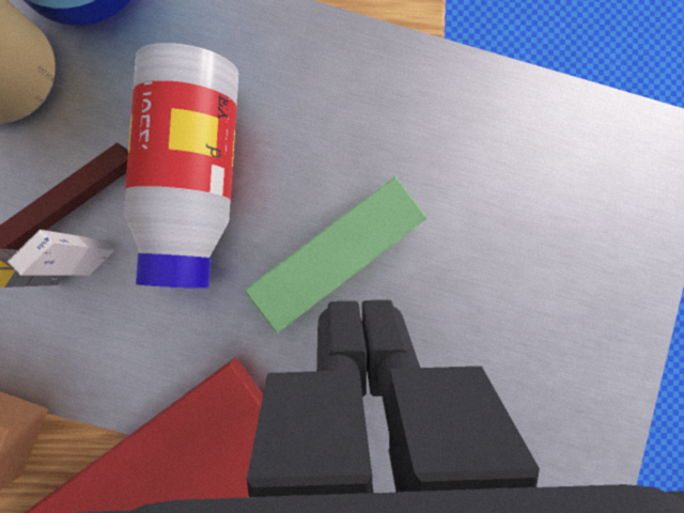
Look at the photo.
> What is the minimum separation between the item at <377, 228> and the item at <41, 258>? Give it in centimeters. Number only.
6.7
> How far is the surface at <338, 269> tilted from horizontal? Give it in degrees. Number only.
0
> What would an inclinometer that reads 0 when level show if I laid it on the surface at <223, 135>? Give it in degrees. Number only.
64
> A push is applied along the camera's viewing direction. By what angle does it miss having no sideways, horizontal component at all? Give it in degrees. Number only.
4
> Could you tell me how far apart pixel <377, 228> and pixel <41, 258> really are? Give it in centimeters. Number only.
12.9
